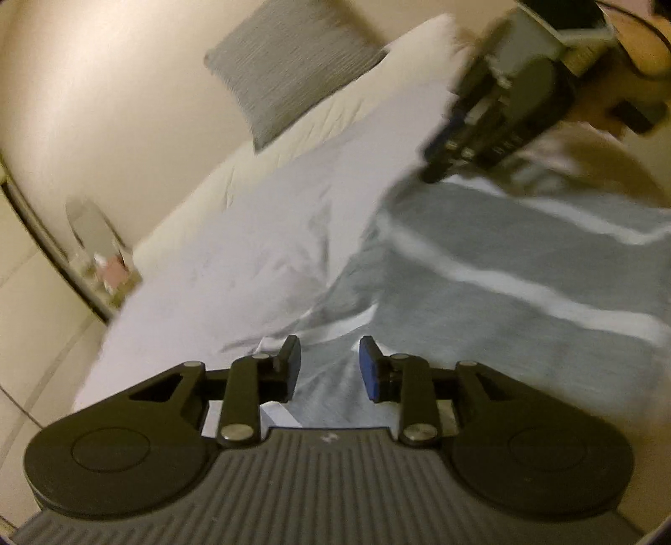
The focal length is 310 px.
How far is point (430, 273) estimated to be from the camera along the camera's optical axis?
19.1 centimetres

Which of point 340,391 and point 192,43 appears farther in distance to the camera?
point 192,43

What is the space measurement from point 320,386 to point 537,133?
201mm

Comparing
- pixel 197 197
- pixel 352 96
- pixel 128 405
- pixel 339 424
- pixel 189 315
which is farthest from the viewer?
pixel 197 197

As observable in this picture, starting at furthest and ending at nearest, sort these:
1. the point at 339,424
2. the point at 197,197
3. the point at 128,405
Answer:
the point at 197,197 → the point at 339,424 → the point at 128,405

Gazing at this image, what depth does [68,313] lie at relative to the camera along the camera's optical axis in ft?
4.644

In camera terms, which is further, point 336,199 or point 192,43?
point 192,43

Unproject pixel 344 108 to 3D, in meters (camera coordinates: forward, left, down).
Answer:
(0.647, -0.026, -0.377)

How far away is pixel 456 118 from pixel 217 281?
1.252 ft

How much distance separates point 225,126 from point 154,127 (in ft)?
1.087

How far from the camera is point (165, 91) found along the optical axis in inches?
33.81

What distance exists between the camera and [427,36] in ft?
1.752

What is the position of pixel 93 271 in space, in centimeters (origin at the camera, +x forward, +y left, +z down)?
(146.3, 141.5, -1.4)

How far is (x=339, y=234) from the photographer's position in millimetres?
359

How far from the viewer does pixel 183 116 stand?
35.75 inches

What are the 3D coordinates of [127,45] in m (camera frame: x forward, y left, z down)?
(0.748, 0.776, -0.864)

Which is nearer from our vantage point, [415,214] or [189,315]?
[415,214]

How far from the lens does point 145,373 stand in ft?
1.119

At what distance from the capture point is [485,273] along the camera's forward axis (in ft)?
0.546

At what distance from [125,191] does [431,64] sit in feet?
4.243

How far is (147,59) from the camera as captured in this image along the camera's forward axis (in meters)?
0.786

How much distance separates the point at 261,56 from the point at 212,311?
65.3 cm

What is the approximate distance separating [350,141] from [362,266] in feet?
1.223
